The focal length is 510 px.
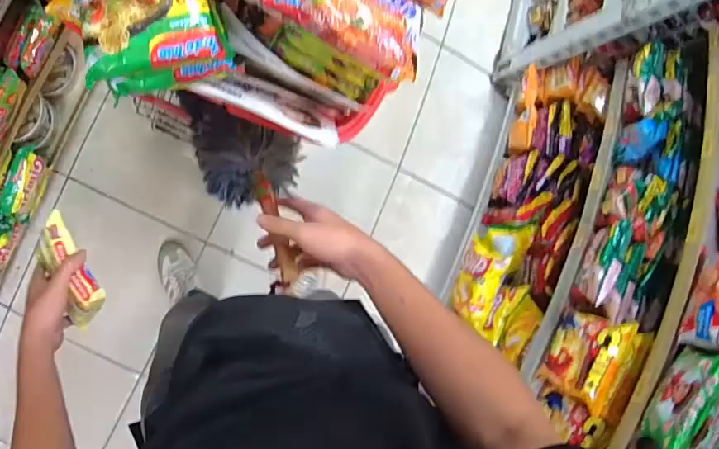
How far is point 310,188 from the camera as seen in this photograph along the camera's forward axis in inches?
52.52

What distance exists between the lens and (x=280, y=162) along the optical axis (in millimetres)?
655

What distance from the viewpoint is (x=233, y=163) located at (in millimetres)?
619

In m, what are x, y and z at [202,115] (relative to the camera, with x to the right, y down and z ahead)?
(-0.217, -0.153, 0.678)

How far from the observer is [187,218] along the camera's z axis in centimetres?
120.5

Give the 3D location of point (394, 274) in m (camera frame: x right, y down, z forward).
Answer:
(0.034, 0.047, 0.482)

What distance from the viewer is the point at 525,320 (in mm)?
1119

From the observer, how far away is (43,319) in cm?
45.6

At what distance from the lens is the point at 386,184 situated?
54.72 inches

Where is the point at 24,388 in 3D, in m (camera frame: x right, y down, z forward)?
(-0.306, 0.172, 0.398)

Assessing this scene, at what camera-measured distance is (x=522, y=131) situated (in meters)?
1.227

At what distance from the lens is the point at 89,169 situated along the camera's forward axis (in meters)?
1.130
